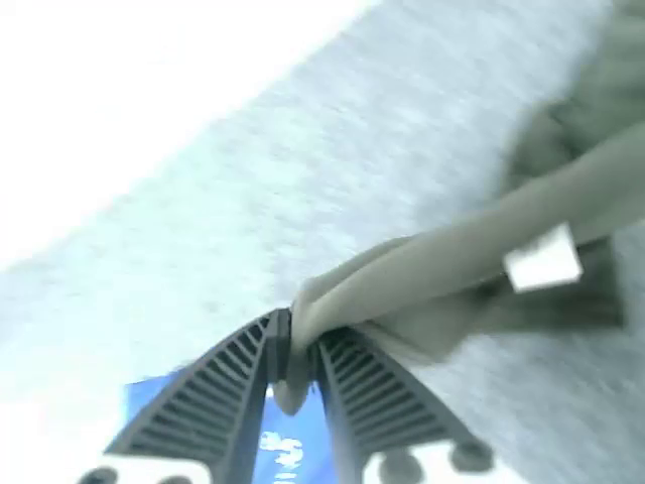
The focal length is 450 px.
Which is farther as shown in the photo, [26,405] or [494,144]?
[26,405]

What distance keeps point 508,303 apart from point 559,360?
0.147ft

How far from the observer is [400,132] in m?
0.38

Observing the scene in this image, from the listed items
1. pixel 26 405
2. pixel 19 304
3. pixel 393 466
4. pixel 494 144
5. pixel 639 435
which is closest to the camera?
pixel 393 466

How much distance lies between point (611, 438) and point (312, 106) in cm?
34.2

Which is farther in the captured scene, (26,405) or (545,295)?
(26,405)

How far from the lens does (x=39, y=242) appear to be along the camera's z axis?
1.742ft

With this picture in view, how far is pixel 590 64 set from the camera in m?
0.33

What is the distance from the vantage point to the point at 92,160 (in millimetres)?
471

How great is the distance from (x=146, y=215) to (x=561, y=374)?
0.40 m

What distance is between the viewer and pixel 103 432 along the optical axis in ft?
1.35

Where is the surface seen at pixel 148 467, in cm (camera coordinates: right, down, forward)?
(-2.7, 3.5, 7.2)

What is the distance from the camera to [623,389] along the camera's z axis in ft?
0.87

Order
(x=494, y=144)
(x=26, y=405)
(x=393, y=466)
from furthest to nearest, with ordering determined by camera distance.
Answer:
1. (x=26, y=405)
2. (x=494, y=144)
3. (x=393, y=466)

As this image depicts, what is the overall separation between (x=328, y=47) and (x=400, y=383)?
0.41m

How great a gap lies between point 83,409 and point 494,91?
458 mm

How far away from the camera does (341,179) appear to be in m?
0.39

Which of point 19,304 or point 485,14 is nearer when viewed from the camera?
point 485,14

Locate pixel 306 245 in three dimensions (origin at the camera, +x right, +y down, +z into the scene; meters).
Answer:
(-0.012, 0.002, 0.384)

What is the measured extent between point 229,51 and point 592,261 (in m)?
0.35

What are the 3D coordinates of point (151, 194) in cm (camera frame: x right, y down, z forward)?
(-17.9, -5.2, 48.1)

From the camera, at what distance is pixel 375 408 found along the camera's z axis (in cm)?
9.1

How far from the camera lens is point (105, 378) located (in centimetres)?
42.8
